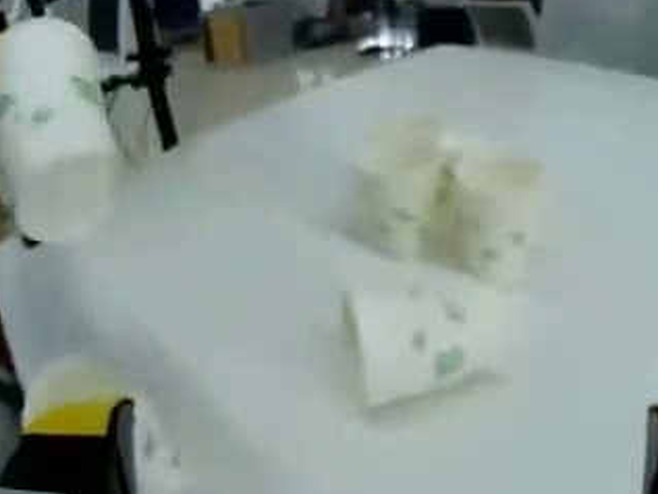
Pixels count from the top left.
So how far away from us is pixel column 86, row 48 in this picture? 170 mm
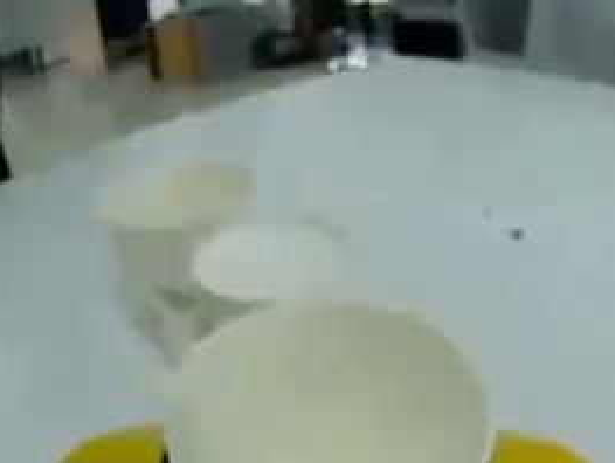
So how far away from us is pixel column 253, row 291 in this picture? 139 mm
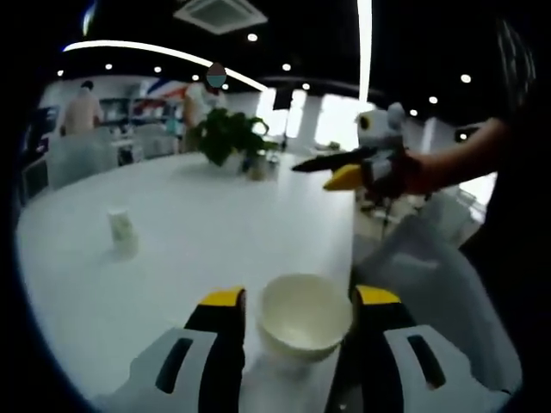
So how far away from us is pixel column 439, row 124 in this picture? 3313 mm
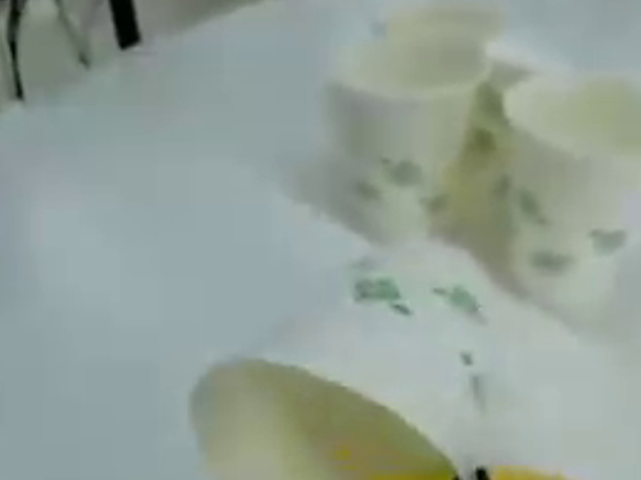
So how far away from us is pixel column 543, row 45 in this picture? 459 mm
